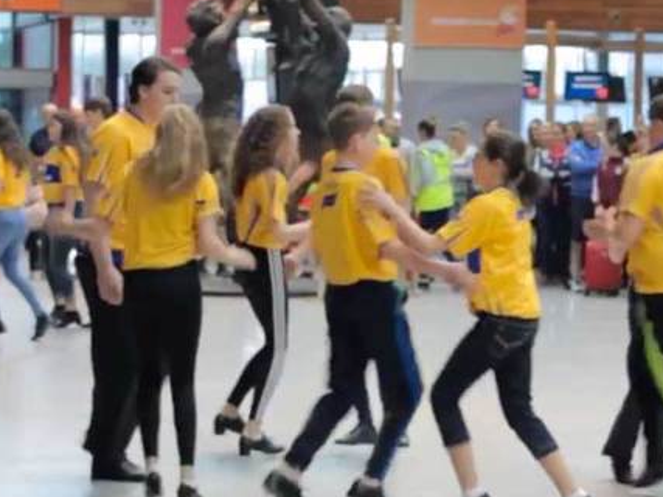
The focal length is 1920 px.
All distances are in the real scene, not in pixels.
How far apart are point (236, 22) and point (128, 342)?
408 inches

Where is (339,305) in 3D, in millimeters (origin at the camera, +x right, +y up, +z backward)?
(30, -218, -7379)

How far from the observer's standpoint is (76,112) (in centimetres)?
1457

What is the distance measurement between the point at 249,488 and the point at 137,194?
1.42m

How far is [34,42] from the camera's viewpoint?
31492 millimetres

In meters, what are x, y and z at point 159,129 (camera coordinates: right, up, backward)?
(-0.67, 0.46, -7.51)

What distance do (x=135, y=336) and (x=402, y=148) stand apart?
453 inches

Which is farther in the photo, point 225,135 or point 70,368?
point 225,135

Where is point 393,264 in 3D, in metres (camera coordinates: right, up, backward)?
(0.24, -0.06, -7.35)

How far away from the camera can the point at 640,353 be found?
318 inches

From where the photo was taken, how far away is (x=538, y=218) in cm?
2068

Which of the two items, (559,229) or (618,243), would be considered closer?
(618,243)

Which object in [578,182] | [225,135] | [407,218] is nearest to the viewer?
[407,218]

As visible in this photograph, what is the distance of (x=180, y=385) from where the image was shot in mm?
7519

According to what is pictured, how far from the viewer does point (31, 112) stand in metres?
31.6

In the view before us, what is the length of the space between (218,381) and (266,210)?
10.8ft

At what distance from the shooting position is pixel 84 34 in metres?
32.0

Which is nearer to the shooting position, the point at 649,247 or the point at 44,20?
the point at 649,247

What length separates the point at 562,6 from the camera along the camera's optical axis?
91.6 feet

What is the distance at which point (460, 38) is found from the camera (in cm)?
2663

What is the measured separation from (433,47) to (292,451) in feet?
64.5

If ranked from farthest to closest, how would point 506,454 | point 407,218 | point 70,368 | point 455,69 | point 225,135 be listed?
point 455,69, point 225,135, point 70,368, point 506,454, point 407,218

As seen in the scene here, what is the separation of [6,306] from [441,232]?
9675 mm
